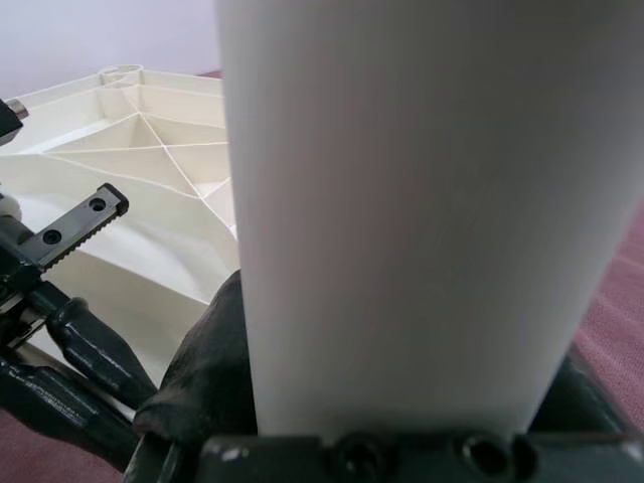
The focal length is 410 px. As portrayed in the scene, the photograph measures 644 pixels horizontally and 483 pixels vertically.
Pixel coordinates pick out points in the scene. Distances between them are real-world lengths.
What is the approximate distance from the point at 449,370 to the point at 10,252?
159 mm

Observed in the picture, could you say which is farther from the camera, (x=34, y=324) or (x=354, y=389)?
(x=34, y=324)

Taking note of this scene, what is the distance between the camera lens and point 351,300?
61 mm

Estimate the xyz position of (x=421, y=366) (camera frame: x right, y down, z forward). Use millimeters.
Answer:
(16, 21, 65)

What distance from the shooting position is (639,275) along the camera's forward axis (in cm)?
23.2

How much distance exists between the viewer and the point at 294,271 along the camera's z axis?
6.1 cm

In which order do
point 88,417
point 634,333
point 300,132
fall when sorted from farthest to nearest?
point 634,333
point 88,417
point 300,132

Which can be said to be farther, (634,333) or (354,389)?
(634,333)

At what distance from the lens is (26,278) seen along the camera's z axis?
0.486 ft

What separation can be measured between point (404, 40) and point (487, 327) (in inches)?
1.65

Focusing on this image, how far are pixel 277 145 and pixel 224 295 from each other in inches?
1.43

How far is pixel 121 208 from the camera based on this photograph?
0.169 metres

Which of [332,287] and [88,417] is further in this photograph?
[88,417]

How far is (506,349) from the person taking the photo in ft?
0.207

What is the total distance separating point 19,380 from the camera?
5.60 inches

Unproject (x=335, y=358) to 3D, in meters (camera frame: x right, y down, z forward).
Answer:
(0.002, 0.020, 0.066)

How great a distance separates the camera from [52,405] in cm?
14.1

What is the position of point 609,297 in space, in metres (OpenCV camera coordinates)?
(0.156, 0.033, 0.219)

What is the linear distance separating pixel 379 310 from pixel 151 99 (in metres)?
0.469

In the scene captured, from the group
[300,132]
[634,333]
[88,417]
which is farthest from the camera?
[634,333]

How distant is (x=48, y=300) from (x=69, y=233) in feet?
0.087

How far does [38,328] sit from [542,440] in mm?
174

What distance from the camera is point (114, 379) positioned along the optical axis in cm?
14.7
